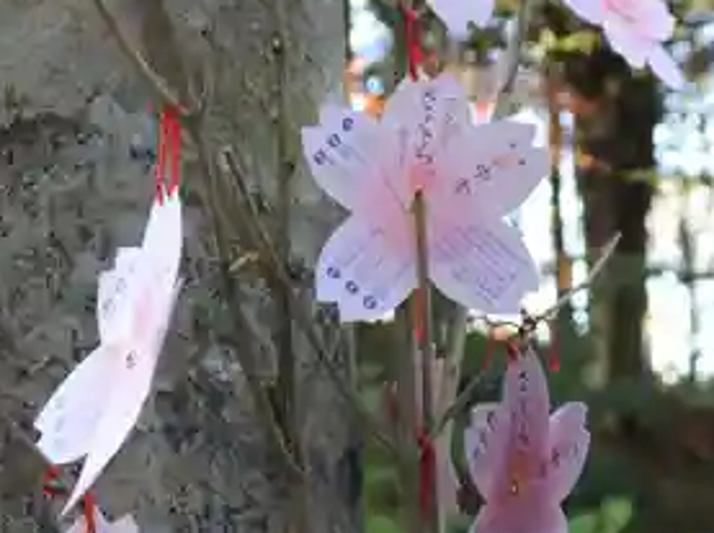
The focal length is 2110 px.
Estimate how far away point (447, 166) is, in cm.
80.6
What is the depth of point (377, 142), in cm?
79.8
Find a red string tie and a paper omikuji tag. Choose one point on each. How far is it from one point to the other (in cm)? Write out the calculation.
Red string tie: pixel (168, 153), depth ≈ 77.9 cm
Paper omikuji tag: pixel (117, 354), depth ≈ 68.2 cm
Gap across the image ≈ 6.6 cm
Depth gap = 77.9 − 68.2 = 9.7 cm
Distance = √(gap across the image² + depth gap²) = √(6.6² + 9.7²) = 11.7 cm
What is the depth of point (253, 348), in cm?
85.6
